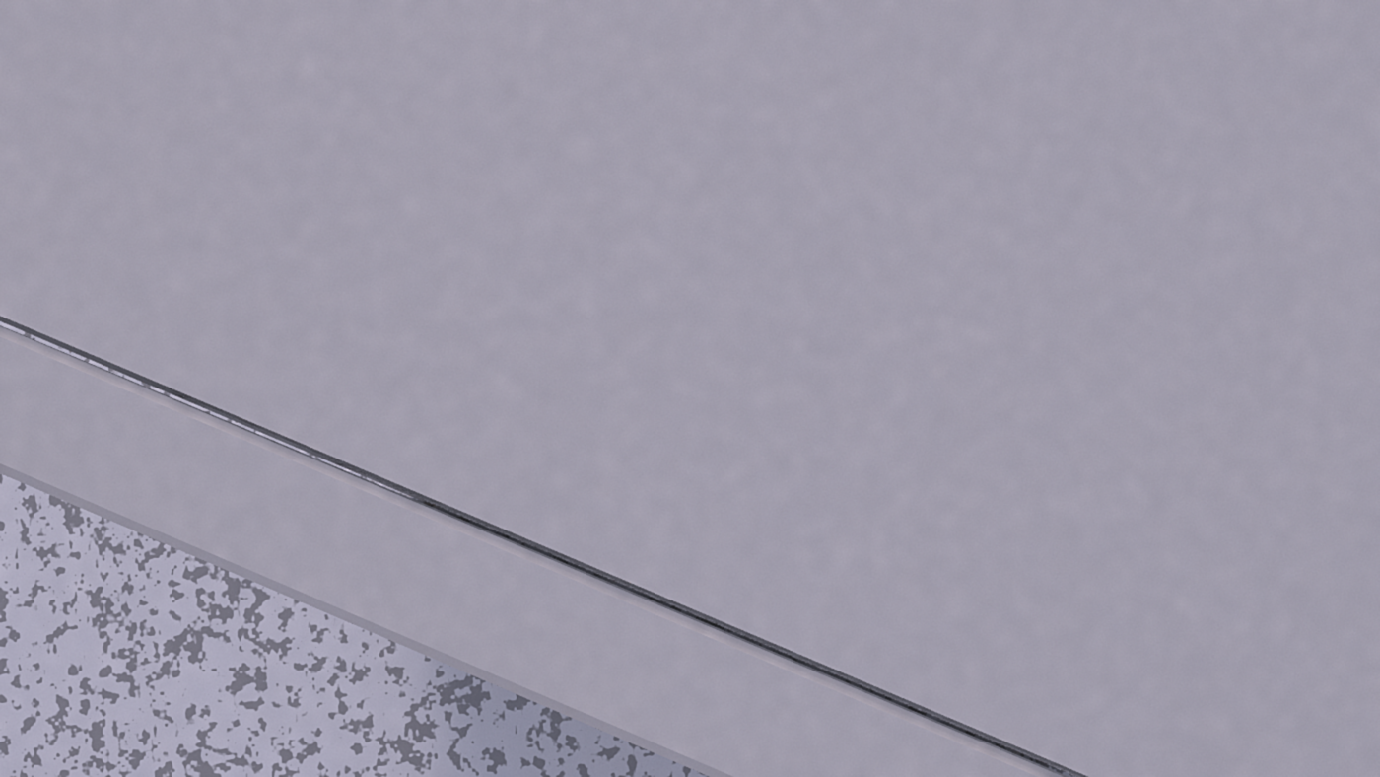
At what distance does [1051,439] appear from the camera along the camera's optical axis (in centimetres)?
25.4

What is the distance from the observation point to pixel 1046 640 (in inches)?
9.90

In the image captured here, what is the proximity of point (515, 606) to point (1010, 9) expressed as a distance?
0.08 metres

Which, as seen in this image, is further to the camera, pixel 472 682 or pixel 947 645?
pixel 472 682

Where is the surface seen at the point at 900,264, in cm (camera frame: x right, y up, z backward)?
(2.2, 1.3, -25.6)

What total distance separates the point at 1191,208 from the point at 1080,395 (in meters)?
0.02

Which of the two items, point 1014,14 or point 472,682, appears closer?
point 1014,14

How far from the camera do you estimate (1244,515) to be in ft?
0.83

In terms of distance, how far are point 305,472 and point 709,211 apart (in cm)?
5.0

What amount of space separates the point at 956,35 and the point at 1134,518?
5.3 cm

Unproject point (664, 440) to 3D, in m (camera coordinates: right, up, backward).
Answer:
(-0.003, -0.005, -0.254)

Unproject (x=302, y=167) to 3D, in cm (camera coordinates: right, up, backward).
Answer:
(-4.0, 2.3, -25.8)

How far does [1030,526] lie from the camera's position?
0.25 metres

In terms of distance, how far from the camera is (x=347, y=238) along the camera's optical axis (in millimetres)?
257

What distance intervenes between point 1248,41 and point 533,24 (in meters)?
0.07

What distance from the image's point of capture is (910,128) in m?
0.26

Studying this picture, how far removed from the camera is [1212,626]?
0.825 ft

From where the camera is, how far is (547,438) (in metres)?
0.25

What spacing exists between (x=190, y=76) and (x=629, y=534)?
6.7 cm

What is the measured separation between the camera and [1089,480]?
25.3cm

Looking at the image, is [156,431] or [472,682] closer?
[156,431]
